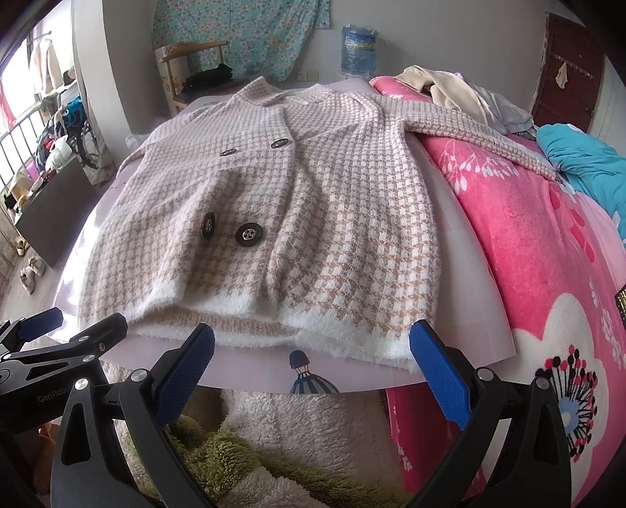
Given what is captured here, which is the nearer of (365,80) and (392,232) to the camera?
(392,232)

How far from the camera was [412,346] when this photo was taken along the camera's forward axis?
4.09 inches

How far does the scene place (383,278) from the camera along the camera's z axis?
0.206 m

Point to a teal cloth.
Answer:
(586, 163)

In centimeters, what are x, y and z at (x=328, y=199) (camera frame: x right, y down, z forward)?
(2.0, -6.5, 26.3)

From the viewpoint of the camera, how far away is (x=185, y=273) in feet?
0.605

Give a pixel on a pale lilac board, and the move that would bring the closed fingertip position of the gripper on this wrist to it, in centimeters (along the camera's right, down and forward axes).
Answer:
(352,375), offset (3.1, 5.2, 3.5)

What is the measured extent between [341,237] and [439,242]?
10.3cm

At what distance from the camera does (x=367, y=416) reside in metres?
0.161

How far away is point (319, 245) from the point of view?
0.226 metres

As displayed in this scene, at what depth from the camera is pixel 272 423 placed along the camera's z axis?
14.5 centimetres

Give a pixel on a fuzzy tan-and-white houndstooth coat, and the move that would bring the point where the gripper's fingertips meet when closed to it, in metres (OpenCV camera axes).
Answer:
(273, 203), offset (-0.039, -0.094, 0.116)

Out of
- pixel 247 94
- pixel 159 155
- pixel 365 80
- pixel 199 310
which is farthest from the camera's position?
pixel 365 80

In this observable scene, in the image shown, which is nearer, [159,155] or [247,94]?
[159,155]

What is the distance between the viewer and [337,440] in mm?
146

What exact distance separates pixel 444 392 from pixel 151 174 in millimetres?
435

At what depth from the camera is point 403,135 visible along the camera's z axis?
0.308m

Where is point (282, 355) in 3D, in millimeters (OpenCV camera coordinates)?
(-22, 76, 177)

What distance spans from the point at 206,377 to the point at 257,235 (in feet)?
0.449

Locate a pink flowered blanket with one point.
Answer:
(527, 254)

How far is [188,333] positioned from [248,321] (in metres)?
0.055
